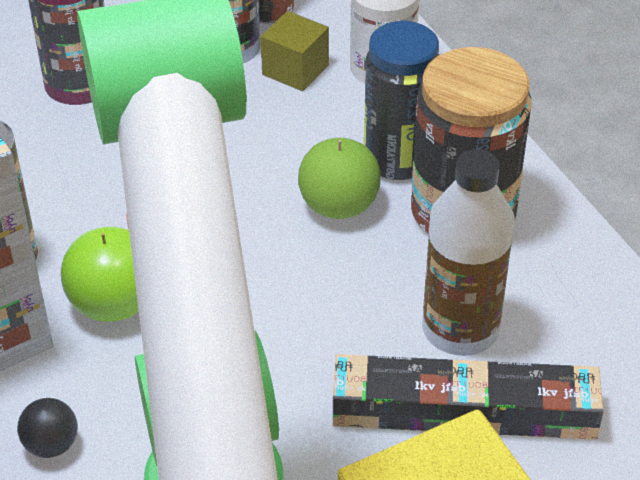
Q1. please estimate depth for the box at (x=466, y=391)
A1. 103.8 cm.

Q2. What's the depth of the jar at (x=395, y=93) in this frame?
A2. 116.2 cm.

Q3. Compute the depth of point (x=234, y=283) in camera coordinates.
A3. 72.0 cm.

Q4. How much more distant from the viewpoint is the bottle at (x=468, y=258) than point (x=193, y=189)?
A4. 29.5 cm.

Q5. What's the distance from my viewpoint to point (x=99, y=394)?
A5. 108.1 cm.

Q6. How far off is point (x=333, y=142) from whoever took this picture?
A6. 118.1 cm.

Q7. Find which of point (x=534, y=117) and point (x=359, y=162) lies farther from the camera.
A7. Point (x=534, y=117).

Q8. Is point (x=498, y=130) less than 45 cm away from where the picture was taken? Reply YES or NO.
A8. NO.

